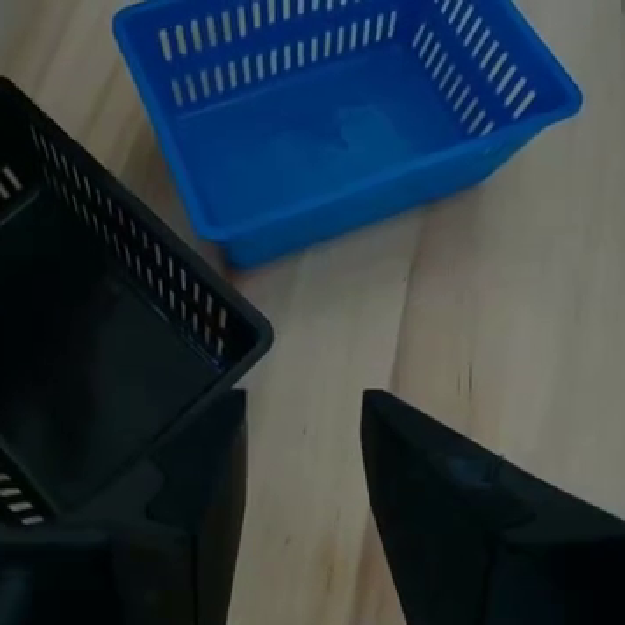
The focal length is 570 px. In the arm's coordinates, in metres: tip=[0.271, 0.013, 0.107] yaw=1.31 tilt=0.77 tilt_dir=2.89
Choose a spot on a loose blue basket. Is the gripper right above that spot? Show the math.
Loose blue basket: pixel (344, 106)
Spot straight below the gripper: (292, 498)
Error right in the picture ≈ 0.031 m
Error up in the picture ≈ 0.184 m
Picture right, in the arm's axes = (cos(yaw), sin(yaw)) = (cos(1.31), sin(1.31)) = (0.258, 0.966)
Picture up, in the arm's axes = (-sin(yaw), cos(yaw)) = (-0.966, 0.258)
Move = error right * picture right + error up * picture up = 0.031 * (0.258, 0.966) + 0.184 * (-0.966, 0.258) = (-0.170, 0.077) m
Goal = tip + move = (0.271, 0.013) + (-0.170, 0.077) = (0.101, 0.090) m
Length of the move = sqrt((-0.170)^2 + 0.077^2) = 0.187 m
Lined up (within 0.02 m)? 0.187 >= 0.02, so no
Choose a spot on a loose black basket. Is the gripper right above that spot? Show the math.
Loose black basket: pixel (11, 334)
Spot straight below the gripper: (292, 498)
Error right in the picture ≈ -0.116 m
Error up in the picture ≈ 0.066 m
Picture right, in the arm's axes = (cos(yaw), sin(yaw)) = (cos(1.31), sin(1.31)) = (0.258, 0.966)
Picture up, in the arm's axes = (-sin(yaw), cos(yaw)) = (-0.966, 0.258)
Move = error right * picture right + error up * picture up = -0.116 * (0.258, 0.966) + 0.066 * (-0.966, 0.258) = (-0.094, -0.095) m
Goal = tip + move = (0.271, 0.013) + (-0.094, -0.095) = (0.177, -0.082) m
Length of the move = sqrt((-0.094)^2 + (-0.095)^2) = 0.134 m
Lined up (within 0.02 m)? 0.134 >= 0.02, so no
